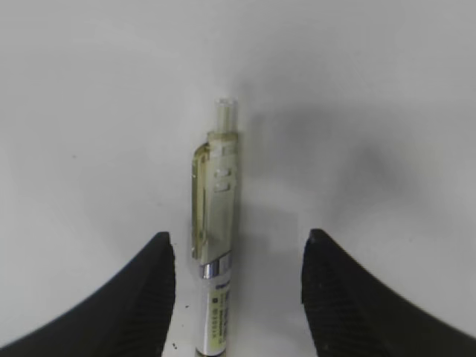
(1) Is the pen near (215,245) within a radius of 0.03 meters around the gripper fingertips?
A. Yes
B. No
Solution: A. Yes
